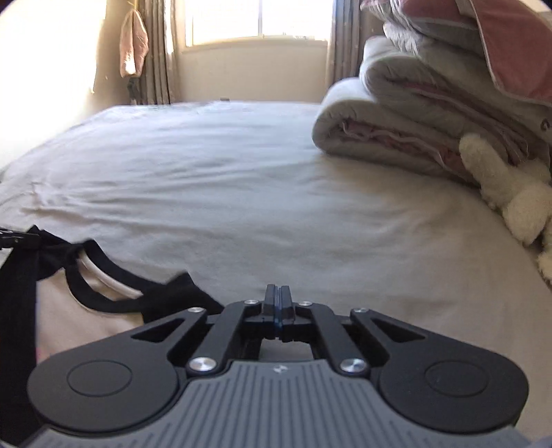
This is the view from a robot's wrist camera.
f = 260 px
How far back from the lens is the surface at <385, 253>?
Approximately 24.8 cm.
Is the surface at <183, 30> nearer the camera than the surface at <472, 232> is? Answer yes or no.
No.
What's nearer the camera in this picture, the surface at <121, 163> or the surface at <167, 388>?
The surface at <167, 388>.
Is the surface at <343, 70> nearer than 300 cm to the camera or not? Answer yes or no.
Yes.
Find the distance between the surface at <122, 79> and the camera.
Approximately 185.7 cm.
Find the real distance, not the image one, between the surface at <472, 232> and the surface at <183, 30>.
Approximately 268.9 cm.
